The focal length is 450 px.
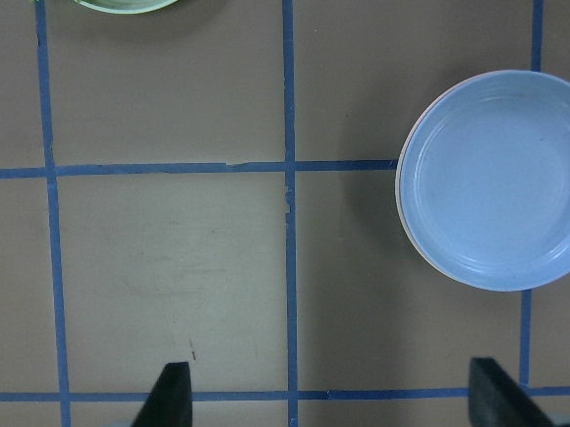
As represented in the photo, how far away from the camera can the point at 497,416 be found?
0.127 m

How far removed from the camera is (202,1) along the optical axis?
0.440 m

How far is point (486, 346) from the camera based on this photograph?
1.543 feet

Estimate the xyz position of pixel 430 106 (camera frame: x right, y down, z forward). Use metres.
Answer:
(0.135, -0.099, 0.418)

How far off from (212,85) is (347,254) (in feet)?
0.711

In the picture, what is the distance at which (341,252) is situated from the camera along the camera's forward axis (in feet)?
1.520

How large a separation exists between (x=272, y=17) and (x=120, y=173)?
0.217 metres

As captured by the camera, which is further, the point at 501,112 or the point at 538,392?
the point at 538,392

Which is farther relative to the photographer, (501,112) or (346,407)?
(346,407)

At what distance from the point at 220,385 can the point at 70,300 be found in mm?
179

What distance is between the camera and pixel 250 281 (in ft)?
1.538

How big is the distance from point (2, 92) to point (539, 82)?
51.6cm

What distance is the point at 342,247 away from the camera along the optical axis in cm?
46.3

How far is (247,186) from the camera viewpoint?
45.9 centimetres

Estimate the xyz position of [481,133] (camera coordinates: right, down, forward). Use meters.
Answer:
(0.191, -0.078, 0.438)

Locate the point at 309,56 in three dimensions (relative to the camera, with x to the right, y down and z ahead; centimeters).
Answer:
(2.4, -15.4, 44.3)

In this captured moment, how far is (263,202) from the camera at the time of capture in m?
0.460

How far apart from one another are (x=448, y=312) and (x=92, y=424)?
39.4 cm

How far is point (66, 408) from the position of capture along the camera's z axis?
49.1 centimetres

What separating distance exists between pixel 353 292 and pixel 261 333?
104 mm
